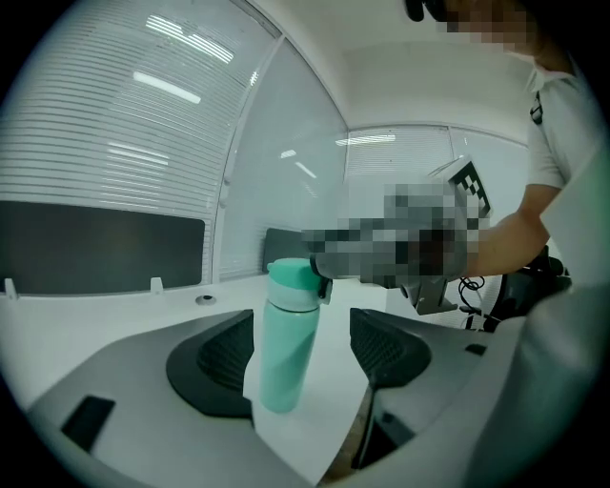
Relative to the camera, is the cup at column 285, row 342 farther off than the spot at column 197, row 173?
Answer: Nope.
What distance is there between the spot at column 295, row 304 and the cup at column 285, row 342?
Answer: 46 millimeters.
Check which of the spot at column 299, row 209 and the spot at column 346, row 285 is farther from the camera.
Answer: The spot at column 299, row 209.
